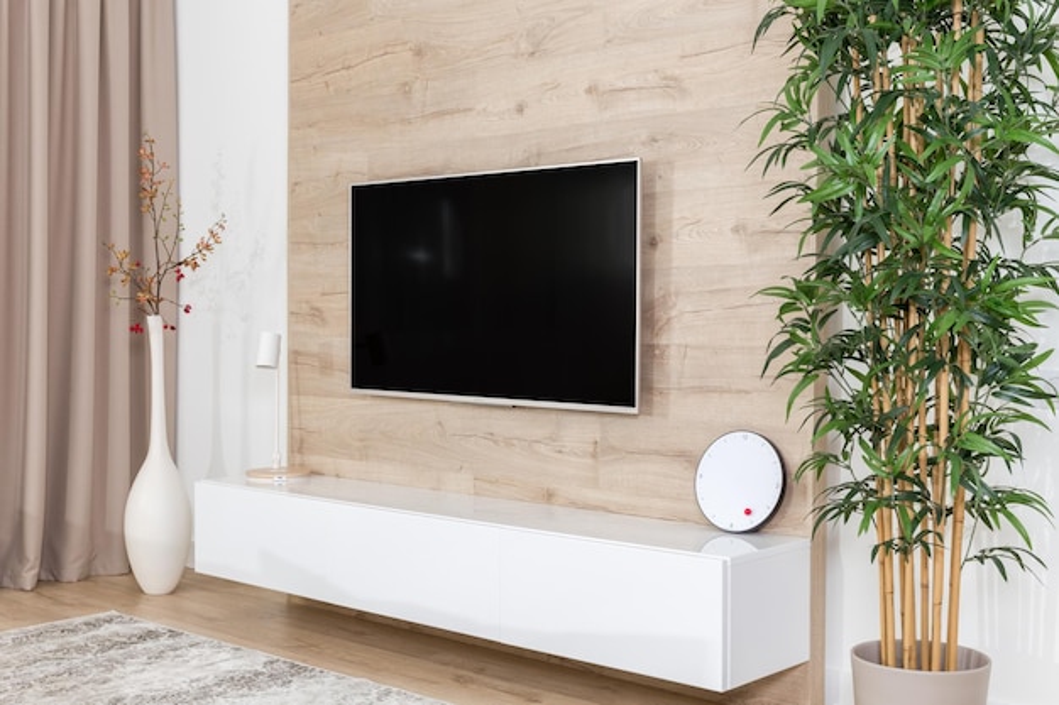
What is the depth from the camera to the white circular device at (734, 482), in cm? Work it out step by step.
Edge pixels: (739, 430), (739, 533)
True size across the line of sight: about 26.6 cm
Size in the image = 533 - 430 = 103 px
Focal length: about 1250 px
Distance from the camera = focal length * true size / size in the image = 1250 * 26.6 / 103 = 322.8 cm
